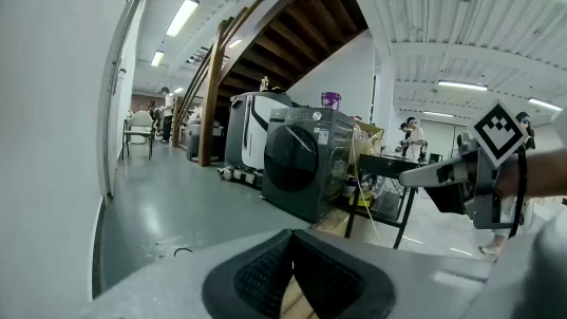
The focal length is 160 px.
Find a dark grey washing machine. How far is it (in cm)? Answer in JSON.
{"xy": [308, 143], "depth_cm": 108.7}
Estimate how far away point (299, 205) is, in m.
1.188
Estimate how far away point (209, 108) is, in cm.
218.1
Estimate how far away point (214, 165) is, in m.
2.442
